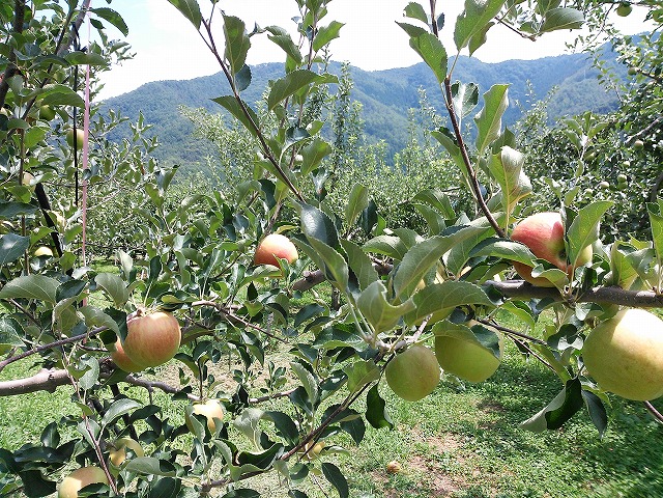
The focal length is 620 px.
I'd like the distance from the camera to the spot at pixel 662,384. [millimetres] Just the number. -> 691
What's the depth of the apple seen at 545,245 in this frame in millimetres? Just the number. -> 728
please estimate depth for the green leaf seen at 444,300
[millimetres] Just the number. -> 571
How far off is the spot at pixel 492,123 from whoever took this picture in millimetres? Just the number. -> 724
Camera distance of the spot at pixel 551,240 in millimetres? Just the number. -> 728
